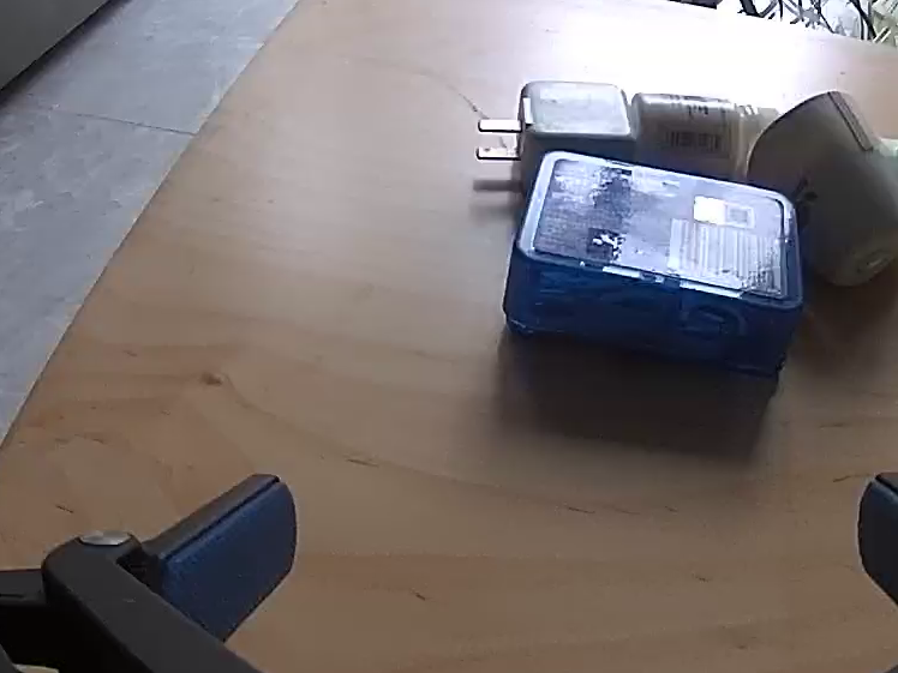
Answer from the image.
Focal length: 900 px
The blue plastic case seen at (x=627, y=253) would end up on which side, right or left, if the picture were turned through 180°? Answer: left
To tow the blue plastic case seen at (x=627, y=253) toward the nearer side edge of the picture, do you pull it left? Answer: no
